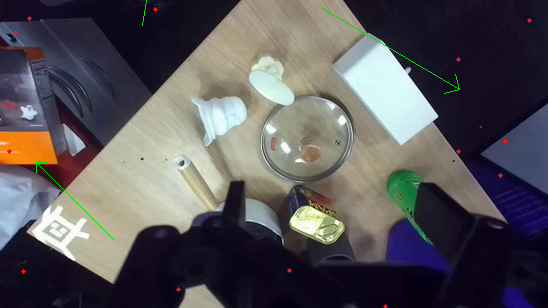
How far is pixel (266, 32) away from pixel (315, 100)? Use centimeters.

13.5

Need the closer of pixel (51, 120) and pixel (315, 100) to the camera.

pixel (315, 100)

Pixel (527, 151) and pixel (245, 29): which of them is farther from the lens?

pixel (527, 151)

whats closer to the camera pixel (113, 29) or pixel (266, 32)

pixel (266, 32)

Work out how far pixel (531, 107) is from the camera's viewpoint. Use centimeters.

140.5

